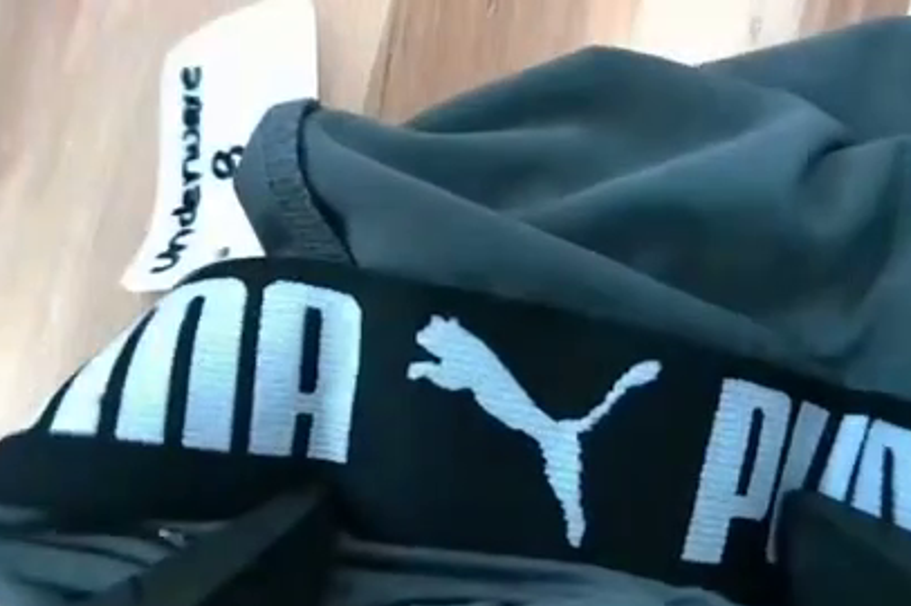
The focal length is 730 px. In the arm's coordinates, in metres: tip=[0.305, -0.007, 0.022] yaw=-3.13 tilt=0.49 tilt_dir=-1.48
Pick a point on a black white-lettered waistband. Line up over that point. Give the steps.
Black white-lettered waistband: at (555, 414)
Spot straight below the gripper: (558, 534)
Offset right in the image ≈ -0.001 m
Offset up in the image ≈ 0.017 m
Image right, in the arm's axes = (cos(yaw), sin(yaw)) = (cos(-3.13), sin(-3.13)) = (-1.000, -0.012)
Image up, in the arm's axes = (-sin(yaw), cos(yaw)) = (0.012, -1.000)
Move = offset right × image right + offset up × image up = -0.001 × (-1.000, -0.012) + 0.017 × (0.012, -1.000) = (0.001, -0.017) m
New position = tip + move = (0.305, -0.007) + (0.001, -0.017) = (0.306, -0.024) m
Length of the move = √(0.001² + (-0.017)²) = 0.017 m
Already lined up (within 0.02 m)? 0.017 < 0.02, so yes
